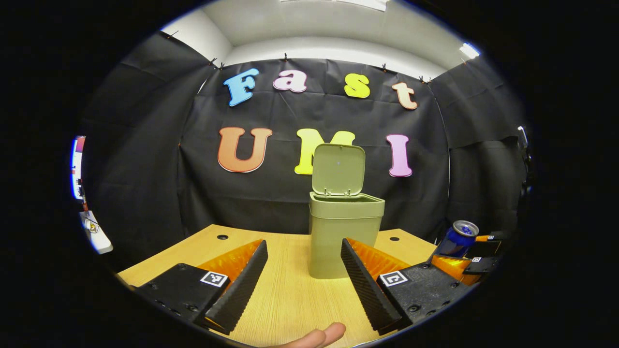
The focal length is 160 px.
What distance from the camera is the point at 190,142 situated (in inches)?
26.18

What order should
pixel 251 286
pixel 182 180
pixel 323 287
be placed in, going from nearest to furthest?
1. pixel 251 286
2. pixel 323 287
3. pixel 182 180

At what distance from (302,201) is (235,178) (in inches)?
15.04

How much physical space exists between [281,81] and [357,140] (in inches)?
25.85

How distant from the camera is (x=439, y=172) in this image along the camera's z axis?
2.371 ft

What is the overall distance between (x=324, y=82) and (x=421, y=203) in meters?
1.07

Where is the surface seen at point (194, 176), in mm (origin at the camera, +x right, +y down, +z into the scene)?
(-620, -5, 679)

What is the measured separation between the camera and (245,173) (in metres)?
0.76

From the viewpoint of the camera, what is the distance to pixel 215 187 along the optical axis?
714 millimetres

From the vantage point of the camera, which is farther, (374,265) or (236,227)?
(236,227)

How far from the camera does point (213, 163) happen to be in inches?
28.13

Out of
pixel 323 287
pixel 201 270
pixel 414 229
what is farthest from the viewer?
pixel 414 229

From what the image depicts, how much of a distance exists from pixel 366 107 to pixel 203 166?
1.04 m

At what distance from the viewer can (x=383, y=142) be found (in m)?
0.80

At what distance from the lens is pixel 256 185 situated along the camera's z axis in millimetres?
767

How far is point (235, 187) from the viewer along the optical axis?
74.3 cm

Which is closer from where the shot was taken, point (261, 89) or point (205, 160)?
point (205, 160)

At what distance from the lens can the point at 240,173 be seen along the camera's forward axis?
2.472 feet

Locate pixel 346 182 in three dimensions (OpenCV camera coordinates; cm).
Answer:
(13.1, 2.1, 51.6)

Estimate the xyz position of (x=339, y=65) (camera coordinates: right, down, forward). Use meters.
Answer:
(0.230, -0.921, 0.824)

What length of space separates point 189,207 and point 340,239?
80.9cm

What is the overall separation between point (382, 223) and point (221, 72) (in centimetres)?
159.7

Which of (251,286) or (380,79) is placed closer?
(251,286)
